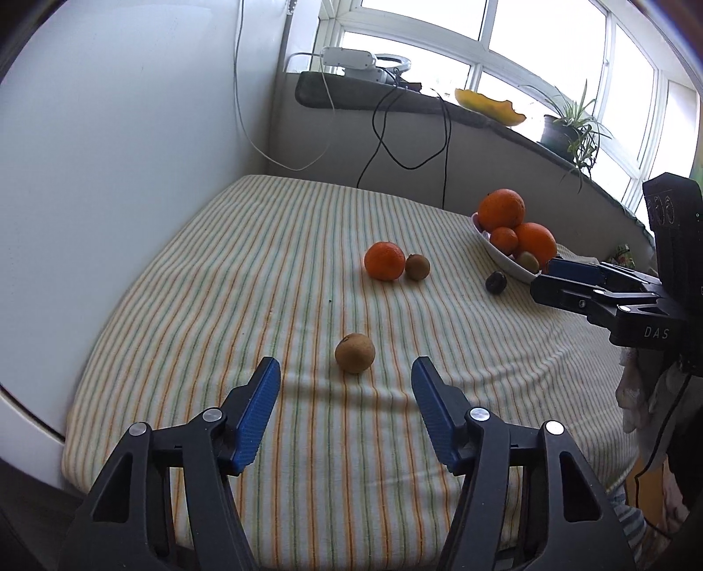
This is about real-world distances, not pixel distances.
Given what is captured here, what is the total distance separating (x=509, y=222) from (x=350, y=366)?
0.289 meters

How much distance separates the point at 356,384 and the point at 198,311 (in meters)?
0.127

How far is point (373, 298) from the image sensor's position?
0.226 m

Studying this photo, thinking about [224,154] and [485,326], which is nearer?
[485,326]

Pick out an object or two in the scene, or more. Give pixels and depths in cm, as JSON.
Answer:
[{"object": "striped worktop", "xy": [220, 281], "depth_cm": 20.8}, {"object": "small brown fruit", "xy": [355, 352], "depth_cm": 15.7}]

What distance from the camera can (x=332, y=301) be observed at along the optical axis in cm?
21.3

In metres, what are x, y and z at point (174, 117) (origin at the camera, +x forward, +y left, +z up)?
(0.185, 0.171, 0.173)

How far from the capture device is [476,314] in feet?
0.761

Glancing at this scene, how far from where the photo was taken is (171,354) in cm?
14.8

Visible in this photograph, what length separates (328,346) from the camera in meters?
0.182

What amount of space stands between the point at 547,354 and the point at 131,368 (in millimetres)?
349

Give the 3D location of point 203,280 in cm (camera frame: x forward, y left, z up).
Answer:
(20.6, 12.1, 1.1)

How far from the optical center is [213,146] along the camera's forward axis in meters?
0.288

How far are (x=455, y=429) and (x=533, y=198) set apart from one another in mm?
745

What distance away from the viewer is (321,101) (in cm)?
45.5

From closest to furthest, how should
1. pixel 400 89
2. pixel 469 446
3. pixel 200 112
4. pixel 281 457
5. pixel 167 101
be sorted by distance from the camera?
pixel 469 446
pixel 281 457
pixel 167 101
pixel 200 112
pixel 400 89

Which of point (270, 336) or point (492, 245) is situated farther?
point (492, 245)

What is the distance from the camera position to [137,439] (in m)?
0.052
